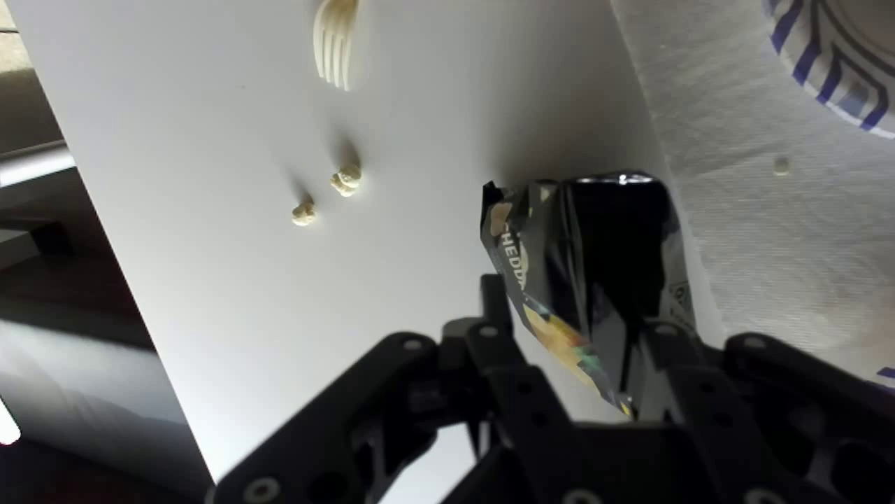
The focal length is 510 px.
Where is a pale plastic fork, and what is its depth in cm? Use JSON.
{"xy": [333, 22], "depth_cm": 28.6}
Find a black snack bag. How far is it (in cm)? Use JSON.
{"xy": [591, 270], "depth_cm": 16.8}
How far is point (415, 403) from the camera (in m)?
0.116
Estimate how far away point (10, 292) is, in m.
1.454
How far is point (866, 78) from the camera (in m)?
0.192
